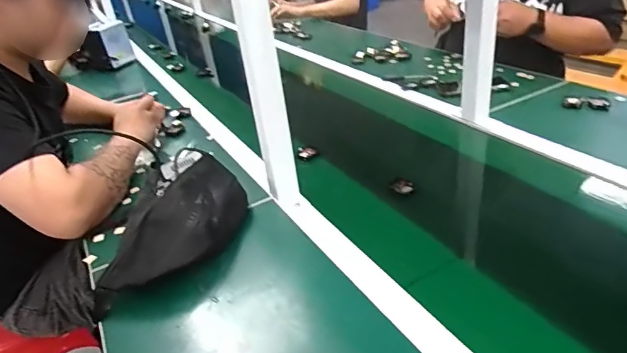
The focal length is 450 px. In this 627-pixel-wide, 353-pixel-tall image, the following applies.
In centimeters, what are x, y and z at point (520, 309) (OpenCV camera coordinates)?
(22.2, 14.2, 48.1)

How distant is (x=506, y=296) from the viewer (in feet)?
1.636

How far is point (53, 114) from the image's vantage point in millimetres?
941

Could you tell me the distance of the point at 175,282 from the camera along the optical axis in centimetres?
61.6

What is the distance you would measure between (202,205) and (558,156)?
0.622 m

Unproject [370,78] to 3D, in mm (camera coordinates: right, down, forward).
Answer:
(147, -252, 1154)

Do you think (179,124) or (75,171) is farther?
(179,124)

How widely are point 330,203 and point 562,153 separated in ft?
1.450

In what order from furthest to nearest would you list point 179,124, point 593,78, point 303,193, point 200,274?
1. point 593,78
2. point 179,124
3. point 303,193
4. point 200,274

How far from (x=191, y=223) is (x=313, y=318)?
1.024 ft

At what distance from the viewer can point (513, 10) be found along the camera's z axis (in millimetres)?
1139

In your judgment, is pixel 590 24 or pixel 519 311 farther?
pixel 590 24

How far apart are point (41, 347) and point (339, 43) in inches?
60.98

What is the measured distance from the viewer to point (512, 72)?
1134 mm

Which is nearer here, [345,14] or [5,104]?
[5,104]

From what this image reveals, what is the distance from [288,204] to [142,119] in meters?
0.454

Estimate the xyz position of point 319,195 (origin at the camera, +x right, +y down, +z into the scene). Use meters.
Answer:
(0.010, 0.031, 0.737)

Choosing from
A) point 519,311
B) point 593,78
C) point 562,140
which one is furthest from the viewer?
point 593,78

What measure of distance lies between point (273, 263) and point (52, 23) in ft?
2.130

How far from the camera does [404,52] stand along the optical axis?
1362 mm

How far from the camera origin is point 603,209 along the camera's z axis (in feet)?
2.769

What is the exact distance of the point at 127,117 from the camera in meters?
0.964

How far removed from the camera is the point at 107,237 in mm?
744
